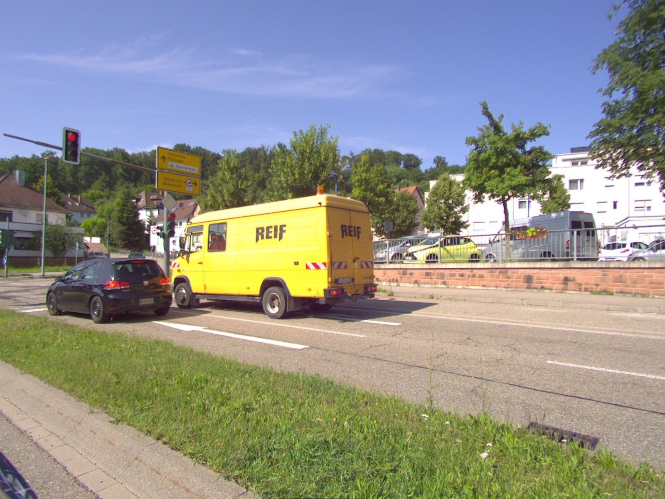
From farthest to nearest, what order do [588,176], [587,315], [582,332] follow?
1. [588,176]
2. [587,315]
3. [582,332]

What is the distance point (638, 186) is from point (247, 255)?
173 feet

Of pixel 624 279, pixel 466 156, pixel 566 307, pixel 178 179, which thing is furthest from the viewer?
pixel 178 179

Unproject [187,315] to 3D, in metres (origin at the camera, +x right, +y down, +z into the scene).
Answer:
(-3.75, 1.65, 10.57)

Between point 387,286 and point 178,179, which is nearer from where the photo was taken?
point 387,286

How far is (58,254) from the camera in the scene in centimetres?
4760

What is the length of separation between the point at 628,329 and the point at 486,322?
2.50 metres

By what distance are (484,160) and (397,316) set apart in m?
9.07

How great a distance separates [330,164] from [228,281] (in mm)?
12248

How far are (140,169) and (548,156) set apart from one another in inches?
675

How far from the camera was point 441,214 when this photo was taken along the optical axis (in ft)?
127

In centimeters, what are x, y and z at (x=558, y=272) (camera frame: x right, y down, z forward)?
(733, 75, 1374)

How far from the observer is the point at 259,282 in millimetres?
9943

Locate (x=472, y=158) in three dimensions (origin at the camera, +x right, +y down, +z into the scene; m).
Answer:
(5.39, -3.40, 16.17)

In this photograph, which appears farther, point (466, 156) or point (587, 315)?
point (466, 156)

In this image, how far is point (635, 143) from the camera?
87.3 feet

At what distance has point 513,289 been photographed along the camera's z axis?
14509 mm

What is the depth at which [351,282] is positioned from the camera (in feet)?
30.8

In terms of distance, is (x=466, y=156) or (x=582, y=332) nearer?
(x=582, y=332)

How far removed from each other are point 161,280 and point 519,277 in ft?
37.7

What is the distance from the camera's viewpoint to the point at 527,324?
29.0 ft

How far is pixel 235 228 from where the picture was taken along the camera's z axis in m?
10.5

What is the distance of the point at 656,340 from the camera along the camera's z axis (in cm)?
707
